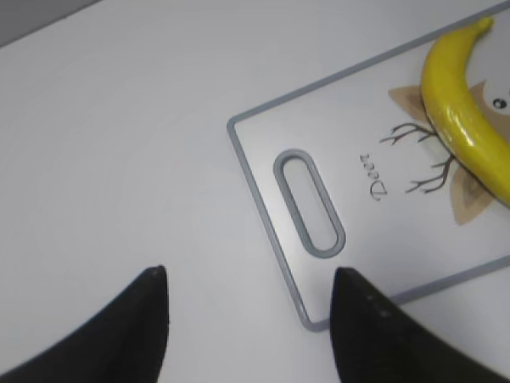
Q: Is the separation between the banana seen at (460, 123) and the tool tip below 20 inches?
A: Yes.
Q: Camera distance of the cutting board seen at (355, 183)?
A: Approximately 15 inches.
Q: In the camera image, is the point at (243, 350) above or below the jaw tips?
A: Below.
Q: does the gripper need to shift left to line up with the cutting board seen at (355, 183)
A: No.
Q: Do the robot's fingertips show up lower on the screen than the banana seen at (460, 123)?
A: Yes.
